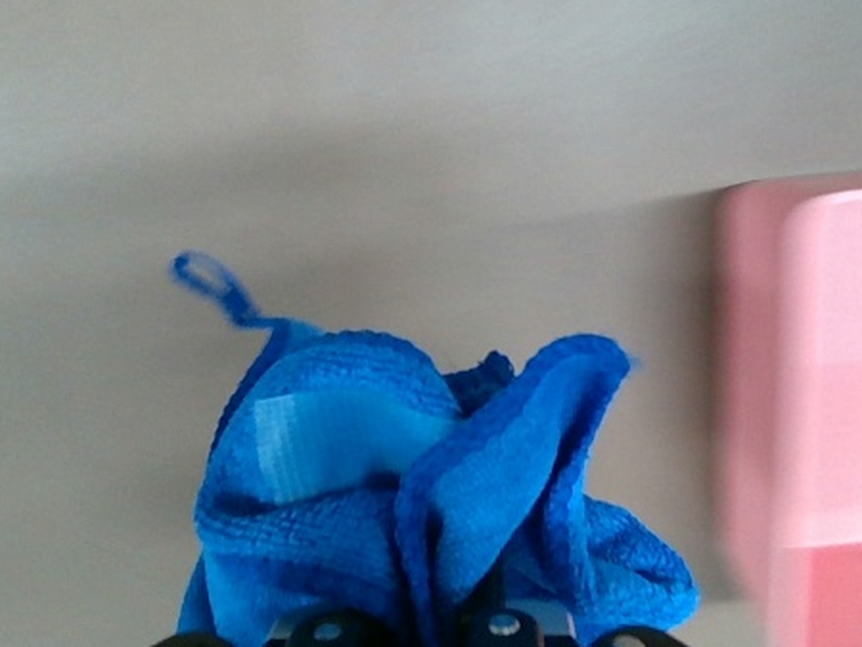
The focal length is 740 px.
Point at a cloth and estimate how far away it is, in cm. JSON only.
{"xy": [372, 477], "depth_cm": 15.1}
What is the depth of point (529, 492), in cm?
14.7
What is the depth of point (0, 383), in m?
0.376
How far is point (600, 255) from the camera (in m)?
0.373
